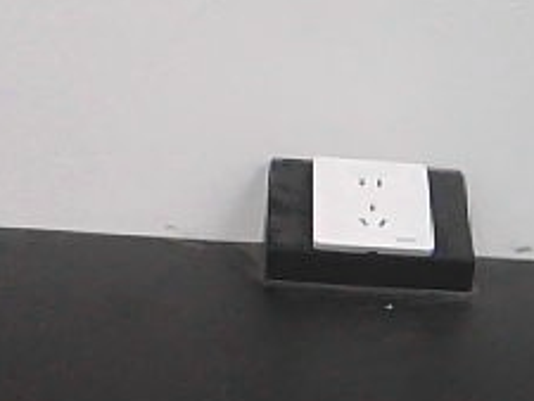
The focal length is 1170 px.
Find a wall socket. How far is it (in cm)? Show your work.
Location: (371, 202)
Edges: (314, 203), (430, 209)
Size in pixels = sqrt((430 - 314)^2 + (209 - 203)^2) = 116 px
Physical size: about 8.4 cm
Distance from the camera = focal length * physical size / size in pixels = 1170 * 8.4 / 116 = 84.7 cm
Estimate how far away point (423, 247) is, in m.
0.816
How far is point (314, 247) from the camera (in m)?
0.807
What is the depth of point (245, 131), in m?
0.871
